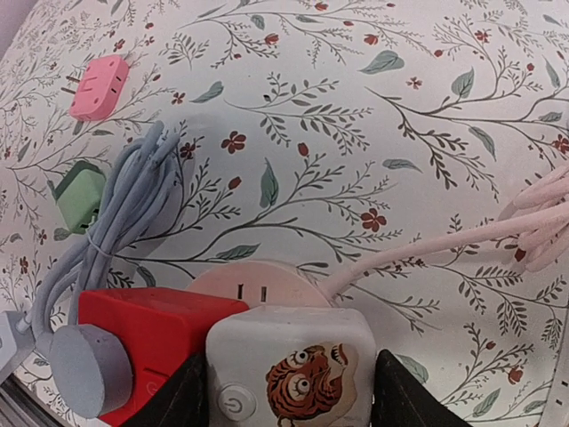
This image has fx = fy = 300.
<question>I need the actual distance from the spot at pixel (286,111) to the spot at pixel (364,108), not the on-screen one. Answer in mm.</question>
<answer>52 mm</answer>
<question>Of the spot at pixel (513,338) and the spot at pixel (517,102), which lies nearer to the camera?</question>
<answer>the spot at pixel (513,338)</answer>
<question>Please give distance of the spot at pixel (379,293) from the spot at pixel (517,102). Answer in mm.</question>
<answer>172 mm</answer>
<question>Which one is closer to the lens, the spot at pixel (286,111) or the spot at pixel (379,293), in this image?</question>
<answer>the spot at pixel (379,293)</answer>
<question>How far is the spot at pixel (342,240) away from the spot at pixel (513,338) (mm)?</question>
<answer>131 mm</answer>
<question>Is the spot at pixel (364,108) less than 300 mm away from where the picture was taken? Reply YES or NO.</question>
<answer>YES</answer>
